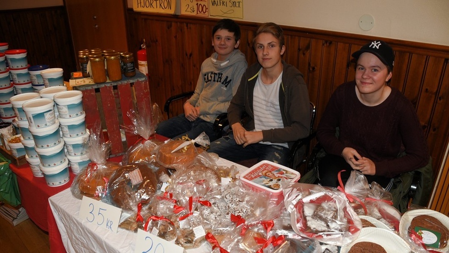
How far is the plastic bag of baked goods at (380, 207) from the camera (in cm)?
118.2
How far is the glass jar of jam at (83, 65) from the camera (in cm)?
179.0
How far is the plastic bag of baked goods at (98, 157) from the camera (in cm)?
145.8
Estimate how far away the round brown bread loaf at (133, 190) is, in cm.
134.5
